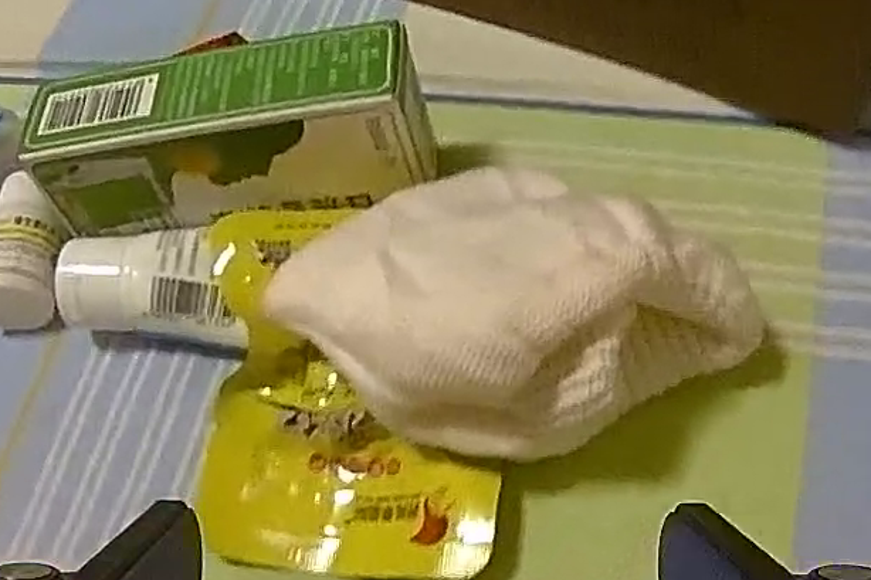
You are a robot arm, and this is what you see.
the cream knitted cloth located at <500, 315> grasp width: 0.080 m
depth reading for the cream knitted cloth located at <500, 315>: 0.225 m
